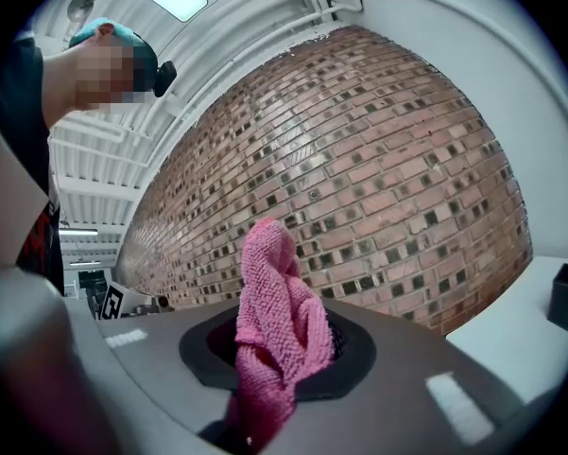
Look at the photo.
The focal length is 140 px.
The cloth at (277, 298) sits 67 mm from the camera.
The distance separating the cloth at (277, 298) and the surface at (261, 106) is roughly 963 mm.
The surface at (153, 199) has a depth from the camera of 1273 mm.
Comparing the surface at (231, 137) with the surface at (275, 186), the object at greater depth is the surface at (231, 137).
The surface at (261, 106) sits 674 mm from the camera.
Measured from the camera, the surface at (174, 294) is 994 mm away.
